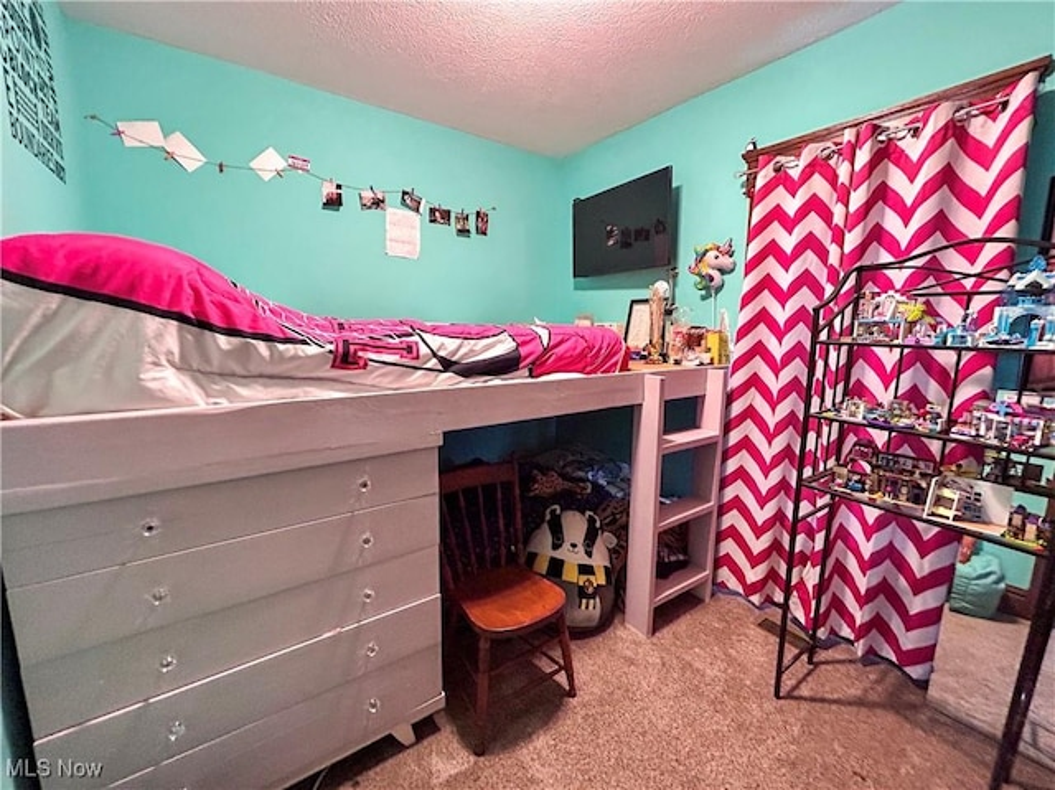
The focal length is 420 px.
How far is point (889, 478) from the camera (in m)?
1.42
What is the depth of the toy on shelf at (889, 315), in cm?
136.8
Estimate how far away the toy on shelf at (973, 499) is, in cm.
123.7
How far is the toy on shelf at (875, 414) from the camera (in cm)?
136.8
